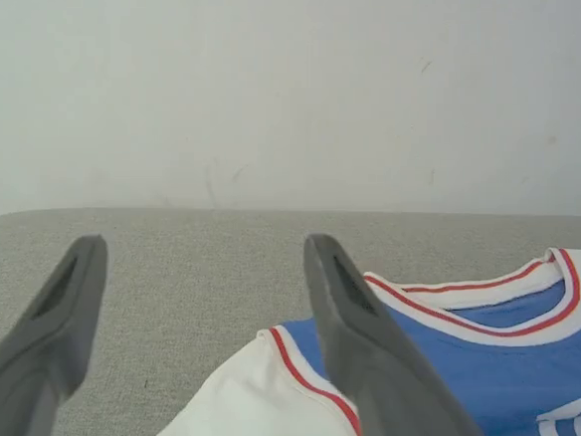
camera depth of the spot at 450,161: 60.5 centimetres.
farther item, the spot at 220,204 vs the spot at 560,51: The spot at 220,204.
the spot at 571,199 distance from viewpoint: 63.6 centimetres.
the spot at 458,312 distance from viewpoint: 35.0 centimetres.
